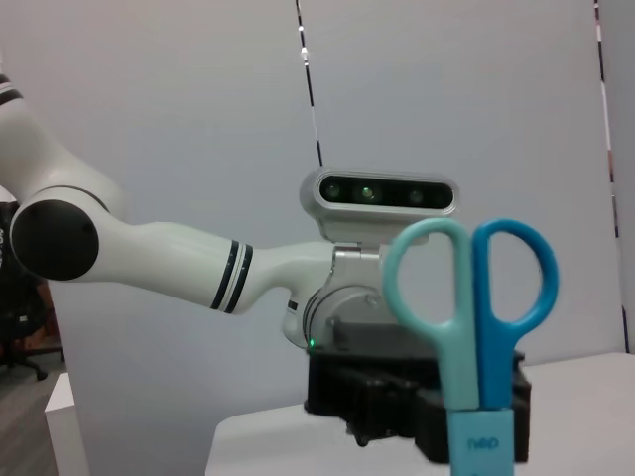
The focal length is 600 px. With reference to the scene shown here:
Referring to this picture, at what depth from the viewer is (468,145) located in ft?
2.760

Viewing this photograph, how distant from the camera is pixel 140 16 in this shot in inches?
31.10

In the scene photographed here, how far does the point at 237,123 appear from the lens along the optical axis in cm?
81.6

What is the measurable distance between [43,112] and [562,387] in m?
0.762

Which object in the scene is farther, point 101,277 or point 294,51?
point 294,51

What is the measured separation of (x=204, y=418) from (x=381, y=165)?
0.443 metres

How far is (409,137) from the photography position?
835 millimetres

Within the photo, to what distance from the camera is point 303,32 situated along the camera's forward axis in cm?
80.9

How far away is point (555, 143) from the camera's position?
849 mm

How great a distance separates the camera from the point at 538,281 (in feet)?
2.849

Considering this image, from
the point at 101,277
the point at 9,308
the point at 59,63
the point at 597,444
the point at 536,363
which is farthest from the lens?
the point at 9,308

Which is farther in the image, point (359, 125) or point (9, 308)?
point (9, 308)

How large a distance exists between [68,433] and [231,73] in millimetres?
1151

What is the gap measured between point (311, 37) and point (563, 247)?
0.461 m

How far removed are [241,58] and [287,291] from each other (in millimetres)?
326

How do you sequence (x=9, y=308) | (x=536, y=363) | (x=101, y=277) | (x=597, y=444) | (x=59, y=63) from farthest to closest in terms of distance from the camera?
(x=9, y=308) > (x=536, y=363) > (x=59, y=63) > (x=597, y=444) > (x=101, y=277)

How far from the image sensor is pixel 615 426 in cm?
66.5

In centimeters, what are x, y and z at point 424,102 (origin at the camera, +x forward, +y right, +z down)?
(83.0, 13.7, -18.9)

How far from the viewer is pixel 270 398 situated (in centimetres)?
87.3

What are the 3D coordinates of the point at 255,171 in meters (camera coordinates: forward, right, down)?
(0.826, -0.095, -0.094)

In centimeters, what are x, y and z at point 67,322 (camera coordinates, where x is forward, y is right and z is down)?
(84.1, -35.6, 11.6)

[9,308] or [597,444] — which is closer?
[597,444]

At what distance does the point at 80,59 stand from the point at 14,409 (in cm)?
261.8
